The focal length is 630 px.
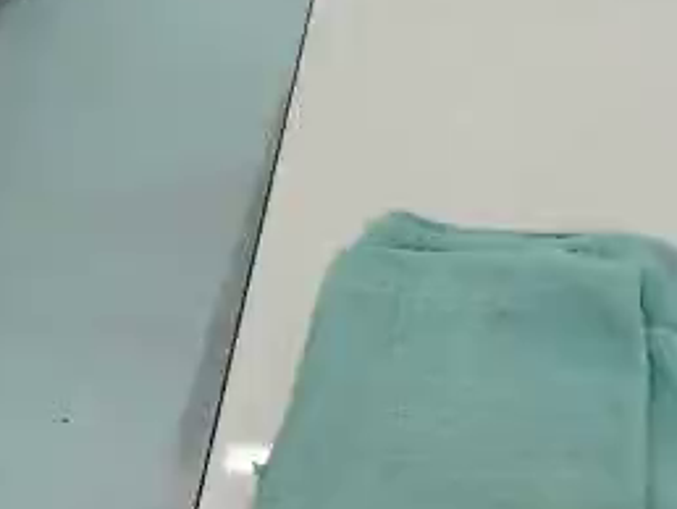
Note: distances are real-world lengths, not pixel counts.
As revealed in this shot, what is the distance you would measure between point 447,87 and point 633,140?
3.91 inches

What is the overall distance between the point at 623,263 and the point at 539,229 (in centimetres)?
5.2

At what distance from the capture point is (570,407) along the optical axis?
218 mm

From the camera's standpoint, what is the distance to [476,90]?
339 mm

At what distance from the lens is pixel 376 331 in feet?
0.892

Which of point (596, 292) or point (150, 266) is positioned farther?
point (150, 266)

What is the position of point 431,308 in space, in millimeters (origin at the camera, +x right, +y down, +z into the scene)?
(38, 21, 268)

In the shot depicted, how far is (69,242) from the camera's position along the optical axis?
1635 mm

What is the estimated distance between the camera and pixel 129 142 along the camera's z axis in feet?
5.704

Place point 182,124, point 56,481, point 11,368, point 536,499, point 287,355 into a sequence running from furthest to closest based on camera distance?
1. point 182,124
2. point 11,368
3. point 56,481
4. point 287,355
5. point 536,499

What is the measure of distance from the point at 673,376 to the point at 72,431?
1.342 meters

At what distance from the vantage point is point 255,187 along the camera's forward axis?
59.90 inches

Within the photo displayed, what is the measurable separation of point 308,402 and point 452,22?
0.730ft

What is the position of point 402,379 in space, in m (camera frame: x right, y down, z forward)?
(0.025, 0.049, 0.253)

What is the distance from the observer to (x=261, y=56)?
1737mm

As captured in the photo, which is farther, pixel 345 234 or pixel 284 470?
pixel 345 234

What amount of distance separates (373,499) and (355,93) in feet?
0.711

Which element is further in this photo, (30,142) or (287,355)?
(30,142)

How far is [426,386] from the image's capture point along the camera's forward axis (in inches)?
9.72

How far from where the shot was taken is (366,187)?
326 millimetres

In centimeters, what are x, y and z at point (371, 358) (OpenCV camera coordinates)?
(1.3, 4.2, 26.5)

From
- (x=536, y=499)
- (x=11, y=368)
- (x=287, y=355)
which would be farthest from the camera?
(x=11, y=368)

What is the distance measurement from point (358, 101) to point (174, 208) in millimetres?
1266
